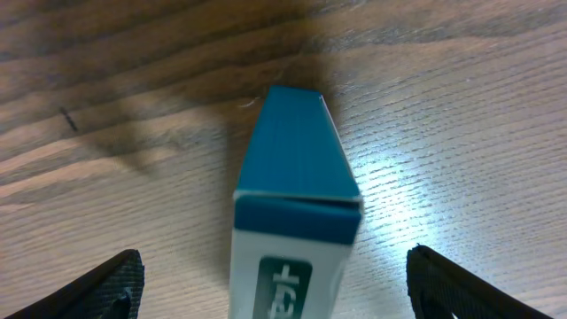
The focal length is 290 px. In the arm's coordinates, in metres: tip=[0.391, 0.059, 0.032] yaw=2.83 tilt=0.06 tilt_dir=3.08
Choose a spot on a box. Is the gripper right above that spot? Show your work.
Box: at (298, 200)
Where the gripper would land: (278, 191)
Offset right in the picture: about 0.000 m
Offset up in the picture: about 0.047 m (as if seen from straight overhead; perspective puts the point's pixel below the landing spot)
Picture right, in the arm's axes = (cos(yaw), sin(yaw)) = (cos(2.83), sin(2.83)) = (-0.952, 0.307)
Picture up, in the arm's axes = (-sin(yaw), cos(yaw)) = (-0.307, -0.952)
Move = offset right * picture right + offset up * picture up = 0.000 * (-0.952, 0.307) + 0.047 * (-0.307, -0.952) = (-0.014, -0.045) m
Goal = tip + move = (0.391, 0.059) + (-0.014, -0.045) = (0.377, 0.014) m
Length of the move = sqrt((-0.014)^2 + (-0.045)^2) = 0.047 m
Lined up (within 0.02 m)? 0.047 >= 0.02, so no
